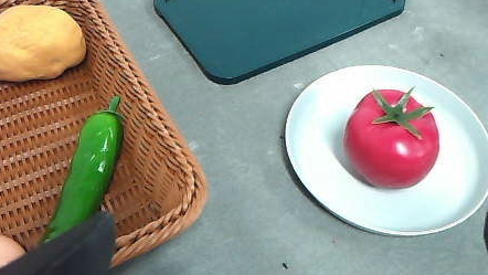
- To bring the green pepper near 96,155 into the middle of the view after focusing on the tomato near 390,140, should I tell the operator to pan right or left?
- left
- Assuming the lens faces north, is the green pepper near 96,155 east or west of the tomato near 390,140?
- west
